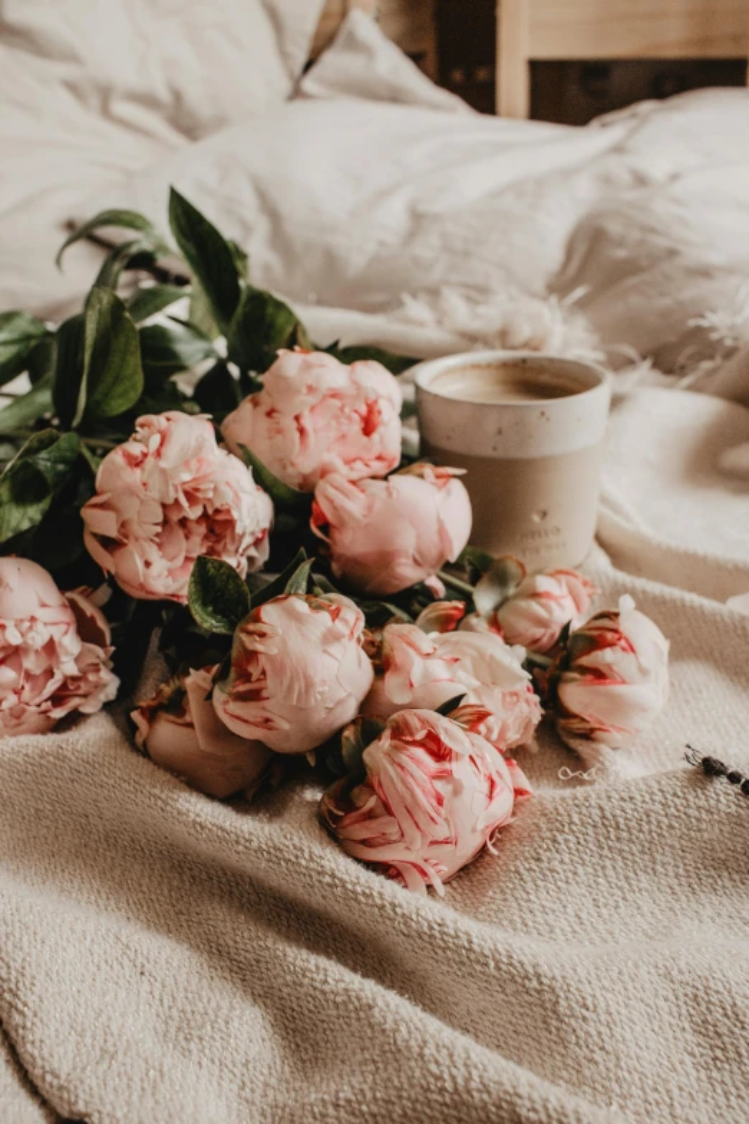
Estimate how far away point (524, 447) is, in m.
0.512
